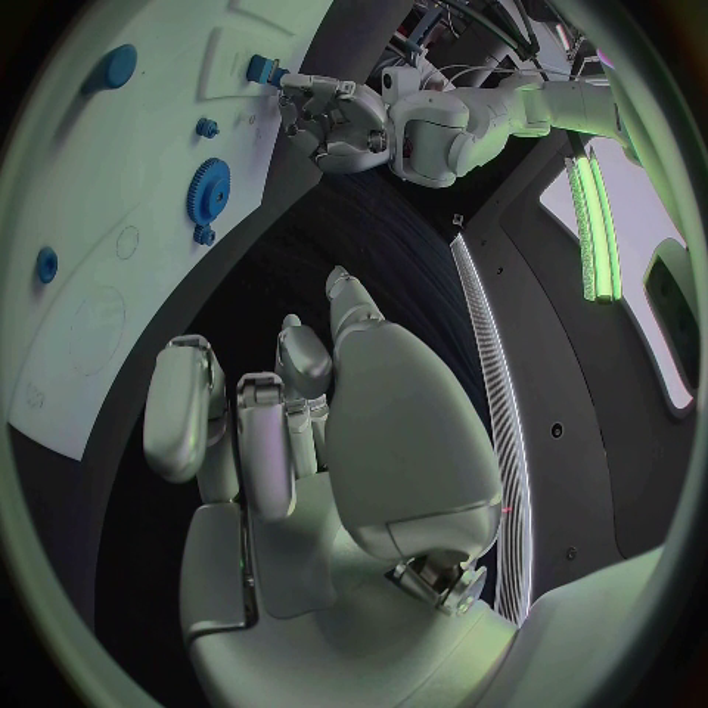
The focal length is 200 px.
<question>Who's farther from the camera here, the point at (480, 227) or the point at (341, 230)?</question>
<answer>The point at (480, 227)</answer>
<question>depth of the point at (488, 317)</question>
<answer>~1.67 meters</answer>
<question>Tell me how far into the scene the point at (490, 257) sits, measured from the camera.</question>
<answer>~1.89 meters</answer>
<question>Guess how far the point at (469, 278) is from the lens.</question>
<answer>~2.09 meters</answer>
<question>Has the point at (481, 202) got more than 4.8 meters of space between it and the camera?</question>
<answer>No</answer>
<question>How far back from the lens is the point at (298, 158)?</question>
<answer>~0.35 meters</answer>
